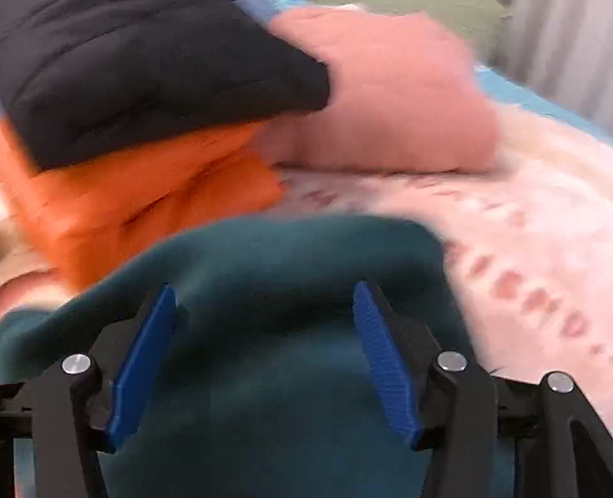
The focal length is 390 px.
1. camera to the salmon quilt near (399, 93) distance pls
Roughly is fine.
It's roughly 13 in from the lens.
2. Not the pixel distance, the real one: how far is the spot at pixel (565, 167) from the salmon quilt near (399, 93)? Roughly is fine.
~9 in
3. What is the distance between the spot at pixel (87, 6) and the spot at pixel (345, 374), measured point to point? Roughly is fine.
Best guess: 10 in.
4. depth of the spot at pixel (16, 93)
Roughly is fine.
Close to 7 in.
